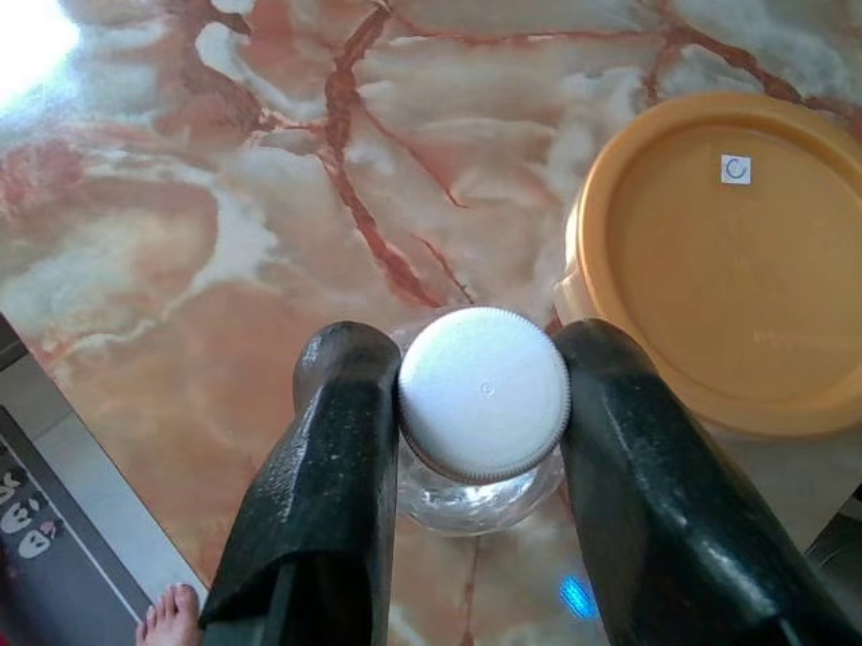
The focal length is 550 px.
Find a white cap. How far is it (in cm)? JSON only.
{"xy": [482, 377], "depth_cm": 8.6}
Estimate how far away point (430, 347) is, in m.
0.087
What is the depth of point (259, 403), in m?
0.218
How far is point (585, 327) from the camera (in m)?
0.103
